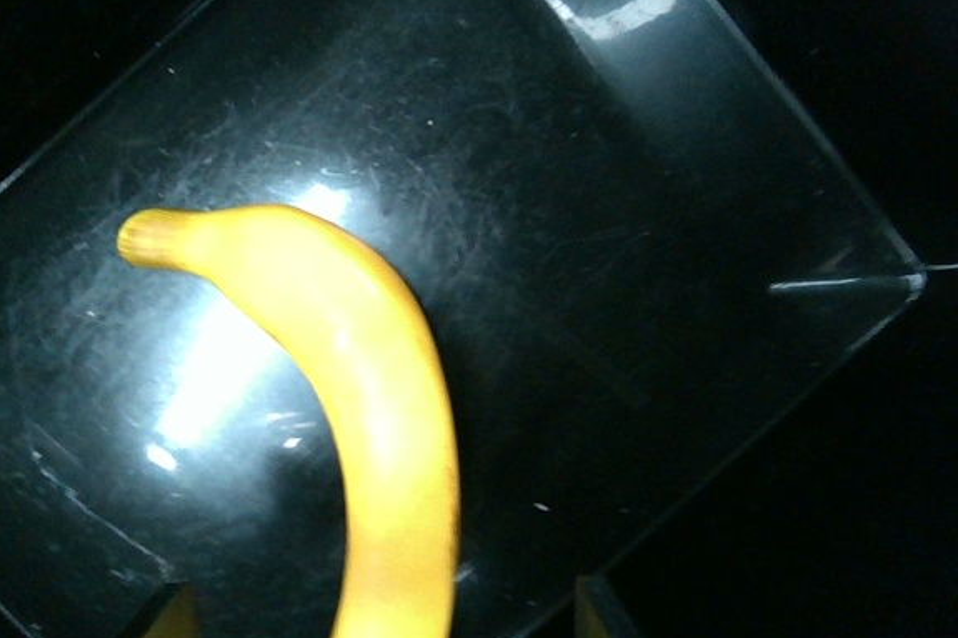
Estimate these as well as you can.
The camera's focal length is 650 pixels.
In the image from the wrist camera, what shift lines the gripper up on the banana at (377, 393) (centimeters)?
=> Left: 0.3 centimetres and up: 5.0 centimetres
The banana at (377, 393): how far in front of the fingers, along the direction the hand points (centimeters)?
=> 1.0 centimetres
